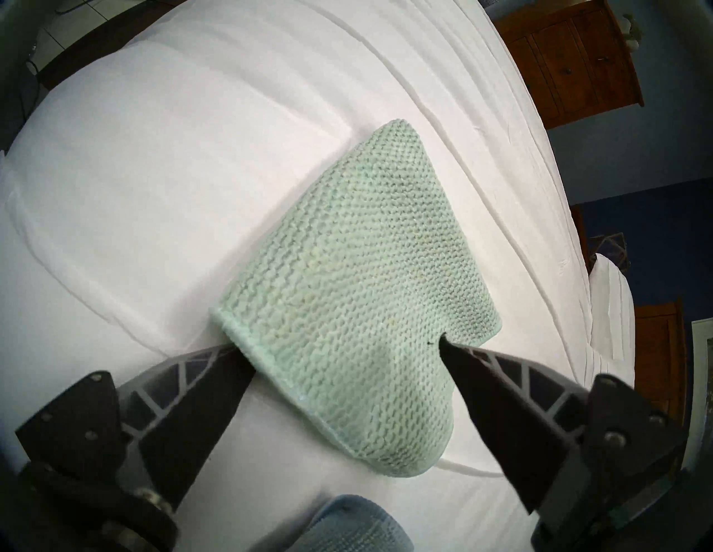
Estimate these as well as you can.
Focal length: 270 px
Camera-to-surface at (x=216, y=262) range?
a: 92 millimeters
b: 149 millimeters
a
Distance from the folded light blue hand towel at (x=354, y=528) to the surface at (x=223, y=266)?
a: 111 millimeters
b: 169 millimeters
a
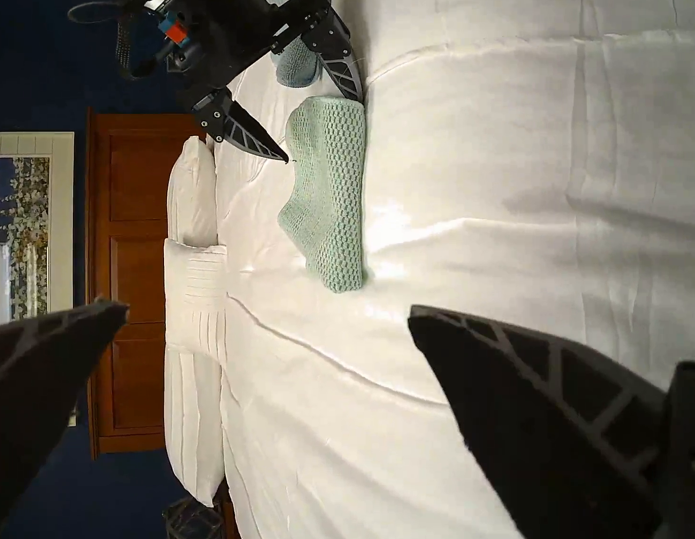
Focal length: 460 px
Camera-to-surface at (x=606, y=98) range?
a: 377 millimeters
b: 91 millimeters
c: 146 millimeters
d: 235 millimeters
d
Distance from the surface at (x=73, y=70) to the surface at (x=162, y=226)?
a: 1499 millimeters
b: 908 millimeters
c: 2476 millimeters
b
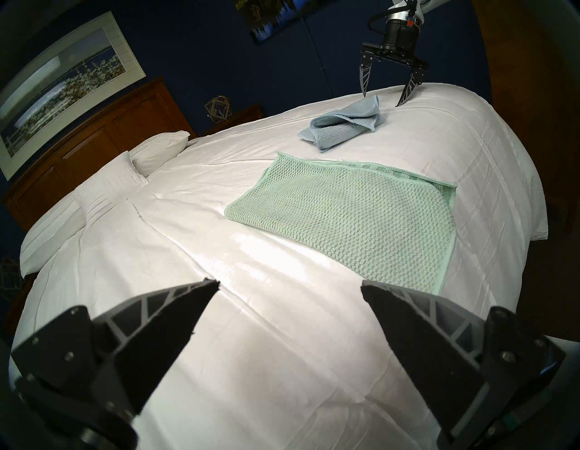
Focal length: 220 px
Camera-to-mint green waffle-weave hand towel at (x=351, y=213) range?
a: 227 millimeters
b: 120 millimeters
a
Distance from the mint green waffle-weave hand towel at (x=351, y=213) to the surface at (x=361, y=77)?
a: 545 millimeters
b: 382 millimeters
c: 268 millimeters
b
